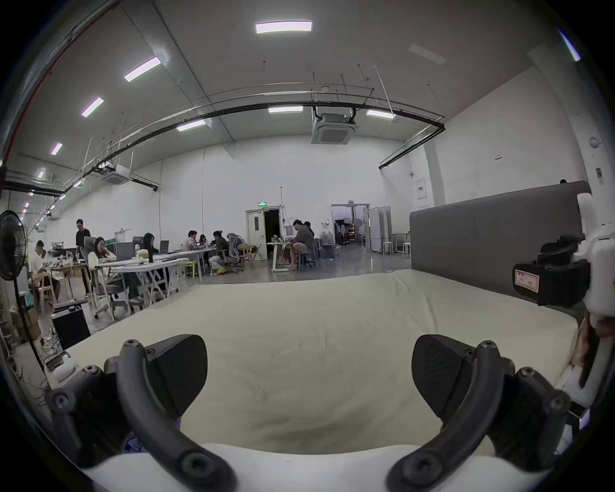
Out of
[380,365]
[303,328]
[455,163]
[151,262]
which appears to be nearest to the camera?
[380,365]

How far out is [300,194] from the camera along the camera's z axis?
7.218 meters

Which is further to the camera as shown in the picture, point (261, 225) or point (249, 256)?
point (261, 225)

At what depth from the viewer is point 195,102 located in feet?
11.461

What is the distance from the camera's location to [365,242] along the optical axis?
803.8 cm

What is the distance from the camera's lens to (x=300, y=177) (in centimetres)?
717.0

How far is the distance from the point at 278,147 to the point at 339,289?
24.584ft

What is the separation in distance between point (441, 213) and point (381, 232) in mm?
5929

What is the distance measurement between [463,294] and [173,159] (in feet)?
33.233

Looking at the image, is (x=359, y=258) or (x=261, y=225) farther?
(x=261, y=225)

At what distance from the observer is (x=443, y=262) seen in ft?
3.501

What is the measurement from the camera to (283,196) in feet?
23.456

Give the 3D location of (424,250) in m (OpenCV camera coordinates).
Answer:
(0.944, 0.034, 1.285)

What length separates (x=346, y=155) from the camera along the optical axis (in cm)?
729.0

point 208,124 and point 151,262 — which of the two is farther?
point 208,124

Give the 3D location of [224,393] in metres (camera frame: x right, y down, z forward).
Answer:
(-0.199, 0.351, 0.315)

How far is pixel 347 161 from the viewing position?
731.5 centimetres

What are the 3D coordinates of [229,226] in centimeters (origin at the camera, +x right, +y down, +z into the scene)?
(-317.5, -81.9, 698.2)

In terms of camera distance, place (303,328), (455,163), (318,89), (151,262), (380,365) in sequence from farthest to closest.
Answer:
(455,163) → (318,89) → (151,262) → (303,328) → (380,365)

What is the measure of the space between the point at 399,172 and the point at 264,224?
6.653m

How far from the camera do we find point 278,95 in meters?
4.227

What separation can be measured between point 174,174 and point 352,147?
27.036ft

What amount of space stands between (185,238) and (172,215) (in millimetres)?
1270
